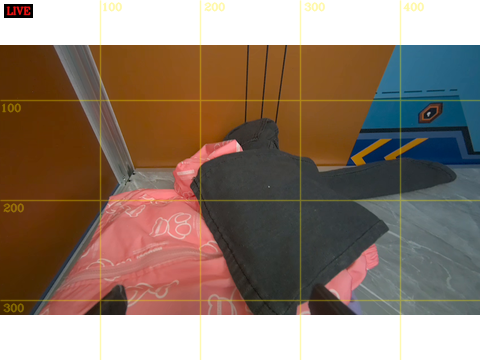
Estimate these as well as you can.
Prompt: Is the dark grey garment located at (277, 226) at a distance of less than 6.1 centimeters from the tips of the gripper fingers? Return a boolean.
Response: false

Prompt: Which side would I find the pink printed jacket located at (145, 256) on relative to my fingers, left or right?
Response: Left!

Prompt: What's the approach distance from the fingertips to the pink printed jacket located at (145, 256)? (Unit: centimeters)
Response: About 12.6 centimeters.

